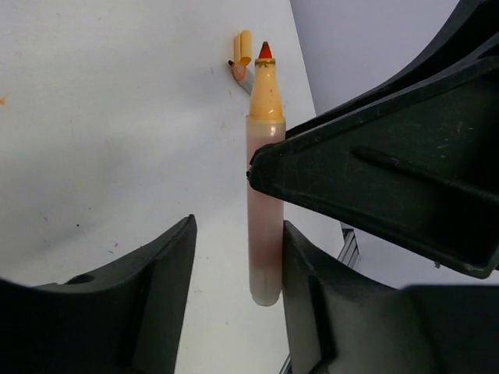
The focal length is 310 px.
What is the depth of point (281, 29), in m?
0.508
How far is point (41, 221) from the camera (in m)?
0.195
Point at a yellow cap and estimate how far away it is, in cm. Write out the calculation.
Pixel: (243, 46)
Edges: (242, 31), (242, 65)
Size in pixels = 65 - 31 = 34 px
Physical size ≈ 4.4 cm
Distance = focal length × physical size / size in pixels = 310 × 4.4 / 34 = 40.1 cm
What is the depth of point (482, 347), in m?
0.030
